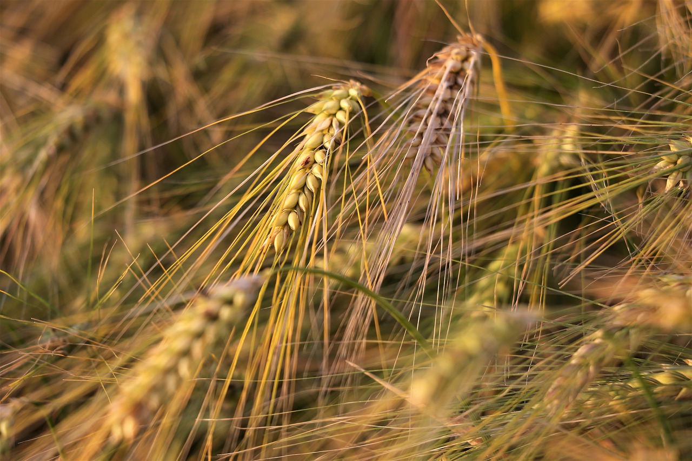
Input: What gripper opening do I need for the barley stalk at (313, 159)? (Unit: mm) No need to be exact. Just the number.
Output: 14
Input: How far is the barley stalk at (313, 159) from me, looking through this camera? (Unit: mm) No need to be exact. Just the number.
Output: 227
